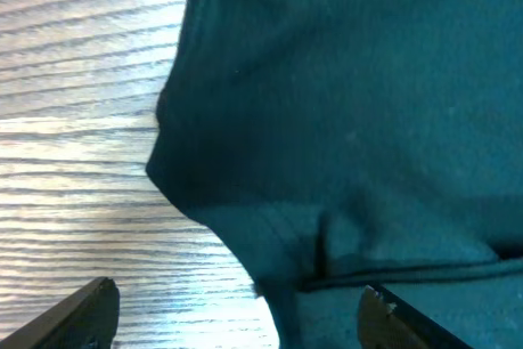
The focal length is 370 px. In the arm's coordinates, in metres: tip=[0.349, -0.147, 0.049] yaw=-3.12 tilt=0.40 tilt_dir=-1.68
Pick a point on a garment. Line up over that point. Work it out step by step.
Garment: pixel (381, 145)
Going straight down, the gripper lands at: (231, 242)
Gap right in the image ~ 0.061 m
Gap up in the image ~ 0.040 m
Image right, in the arm's axes = (cos(yaw), sin(yaw)) = (cos(-3.12), sin(-3.12)) = (-1.000, -0.022)
Image up, in the arm's axes = (-sin(yaw), cos(yaw)) = (0.022, -1.000)
Move = gap right * image right + gap up * image up = 0.061 * (-1.000, -0.022) + 0.040 * (0.022, -1.000) = (-0.060, -0.041) m
Goal = tip + move = (0.349, -0.147) + (-0.060, -0.041) = (0.289, -0.188) m
Length of the move = sqrt((-0.060)**2 + (-0.041)**2) = 0.073 m
Lined up to begin with (within 0.02 m)? 0.073 >= 0.02, so no
